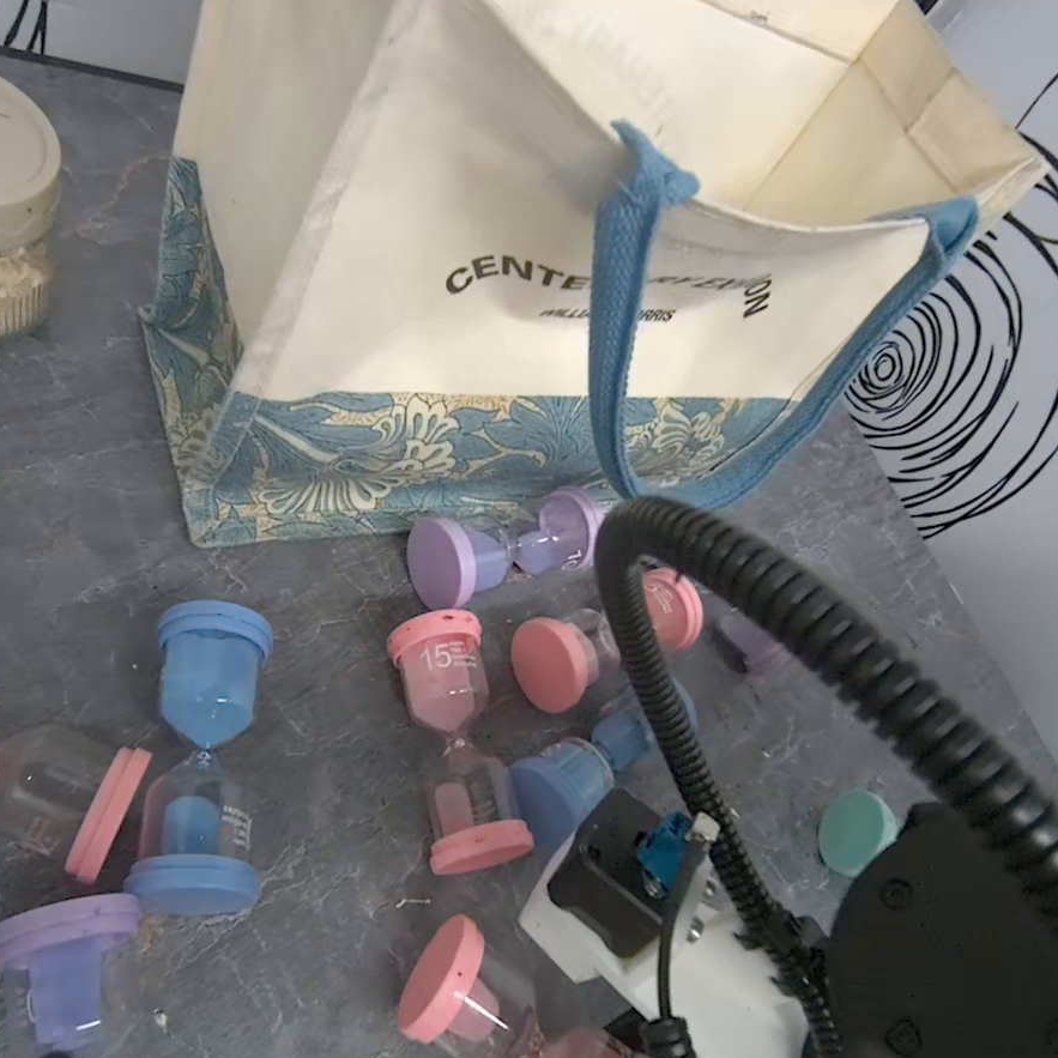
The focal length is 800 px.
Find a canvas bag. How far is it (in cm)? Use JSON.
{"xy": [564, 141], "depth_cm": 21.8}
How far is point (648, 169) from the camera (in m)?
0.212
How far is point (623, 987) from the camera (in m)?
0.229
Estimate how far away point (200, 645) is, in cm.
30.0
